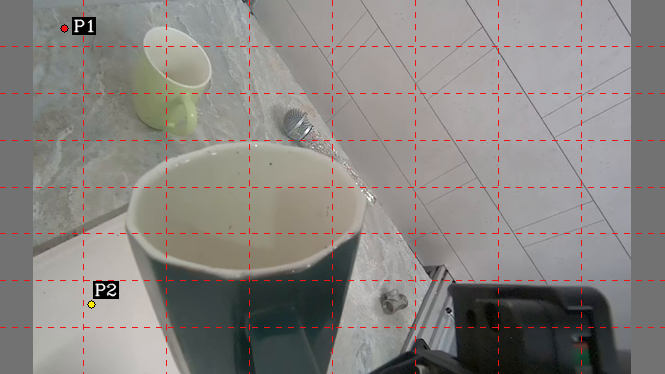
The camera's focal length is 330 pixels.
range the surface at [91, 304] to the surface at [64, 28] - 35.0 centimeters
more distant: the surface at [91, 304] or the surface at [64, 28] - the surface at [64, 28]
